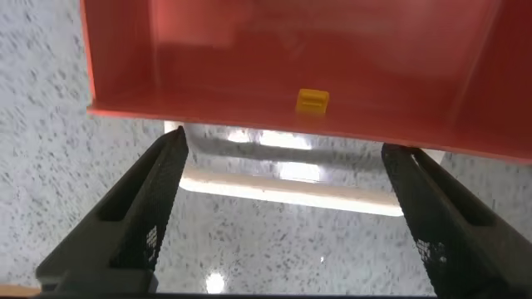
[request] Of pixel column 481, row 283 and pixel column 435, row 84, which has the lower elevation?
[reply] Pixel column 435, row 84.
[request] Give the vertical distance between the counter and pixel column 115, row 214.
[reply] 11.2 centimetres.
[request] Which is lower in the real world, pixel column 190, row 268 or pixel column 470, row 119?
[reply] Pixel column 190, row 268.
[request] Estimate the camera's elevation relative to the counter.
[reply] 17.5 centimetres.
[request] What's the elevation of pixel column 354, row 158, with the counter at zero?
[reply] 0.0 centimetres.
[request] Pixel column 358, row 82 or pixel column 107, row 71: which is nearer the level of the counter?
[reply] Pixel column 358, row 82.
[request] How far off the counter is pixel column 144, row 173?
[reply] 9.6 centimetres.
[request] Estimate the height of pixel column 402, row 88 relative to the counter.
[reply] 1.6 centimetres.
